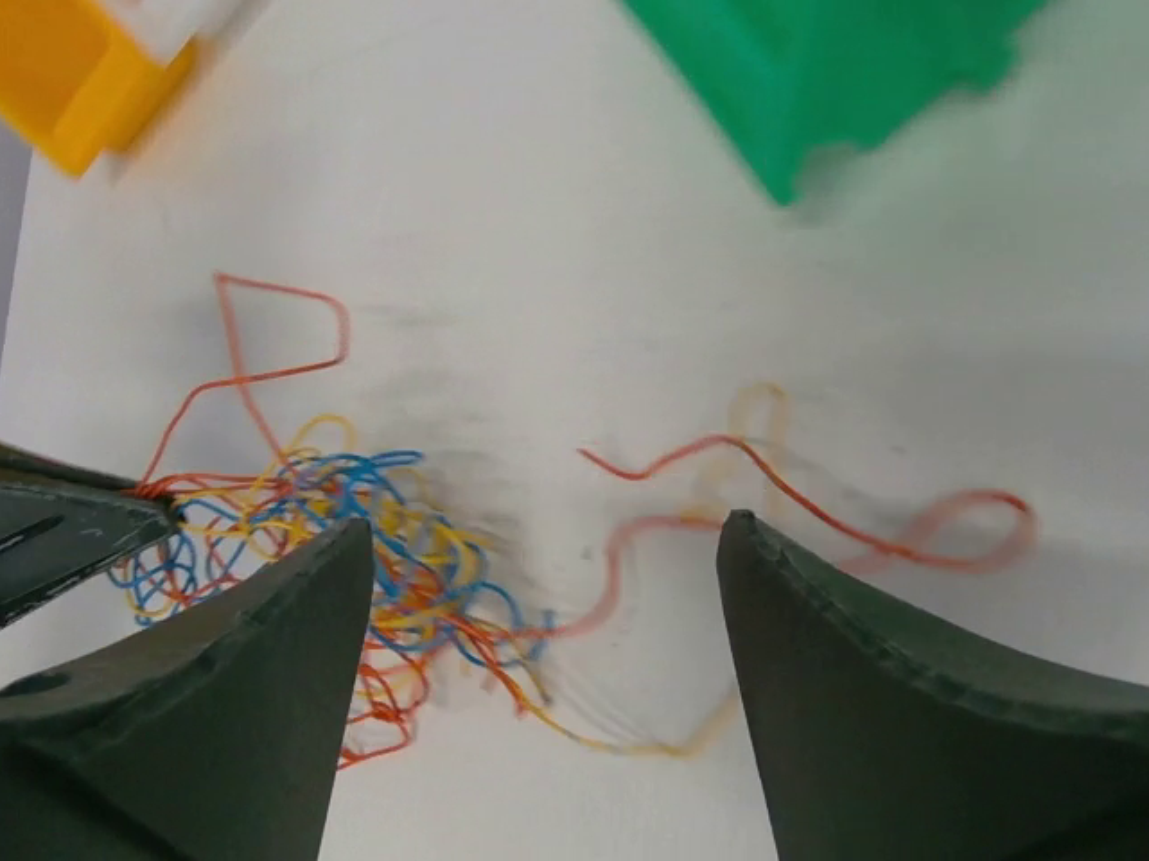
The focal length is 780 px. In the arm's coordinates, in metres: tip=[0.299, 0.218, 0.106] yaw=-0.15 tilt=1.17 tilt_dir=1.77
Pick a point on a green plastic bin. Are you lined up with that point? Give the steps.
Green plastic bin: at (812, 72)
Where the gripper would land if lowered vertically: (751, 541)
Offset right in the image ≈ 0.045 m
Offset up in the image ≈ 0.098 m
Image right, in the arm's axes = (cos(yaw), sin(yaw)) = (cos(-0.15), sin(-0.15)) = (0.989, -0.149)
Image up, in the arm's axes = (-sin(yaw), cos(yaw)) = (0.149, 0.989)
Move = offset right · image right + offset up · image up = 0.045 · (0.989, -0.149) + 0.098 · (0.149, 0.989) = (0.059, 0.090) m
New position = tip + move = (0.299, 0.218) + (0.059, 0.090) = (0.358, 0.308) m
Distance to move = √(0.059² + 0.090²) = 0.108 m
Lined up (within 0.02 m)? 0.108 ≥ 0.02, so no
